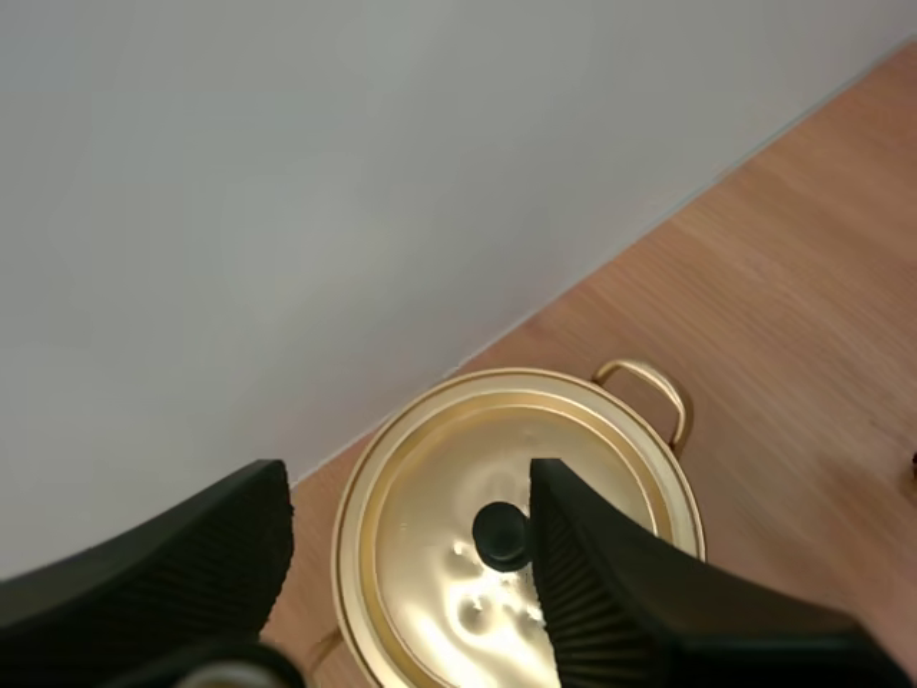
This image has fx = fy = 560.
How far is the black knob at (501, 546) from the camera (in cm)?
22.7
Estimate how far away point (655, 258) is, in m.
0.39
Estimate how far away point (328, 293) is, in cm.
25.4
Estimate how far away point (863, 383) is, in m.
0.33
